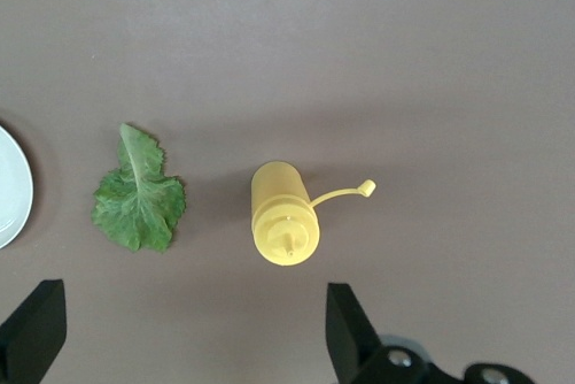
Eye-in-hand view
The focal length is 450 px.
Query: How far ahead, along the approach direction, is the yellow squeeze bottle from the gripper fingers in centimeters?
Result: 24.0
Query: How far ahead, along the approach direction, is the leaf from the gripper fingers in centimeters?
Result: 39.9
Query: What's the lateral misalignment of the yellow squeeze bottle relative to the jaws in centimeters? Use signs: + is right.
Result: +6.4
Query: left or right of the jaws: the leaf
Result: left
